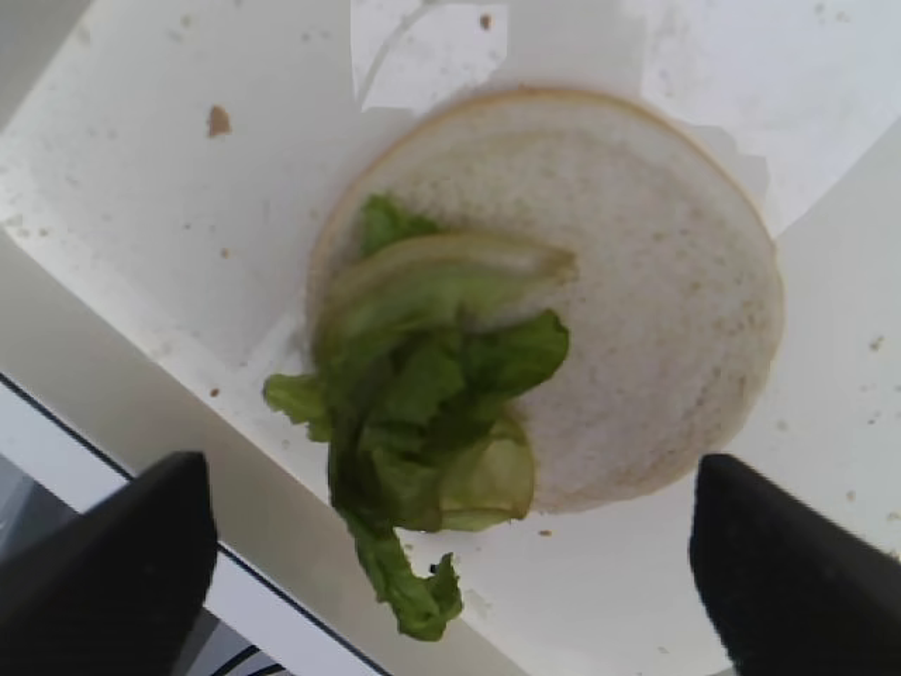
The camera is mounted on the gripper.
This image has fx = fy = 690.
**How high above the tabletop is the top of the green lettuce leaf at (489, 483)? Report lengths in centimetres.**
3.1 cm

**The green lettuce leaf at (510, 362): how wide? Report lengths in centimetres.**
1.3 cm

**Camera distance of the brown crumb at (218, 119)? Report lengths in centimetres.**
14.5 cm

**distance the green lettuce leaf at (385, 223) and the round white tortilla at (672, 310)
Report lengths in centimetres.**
5.9 cm

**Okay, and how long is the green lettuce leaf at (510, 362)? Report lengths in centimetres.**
2.1 cm

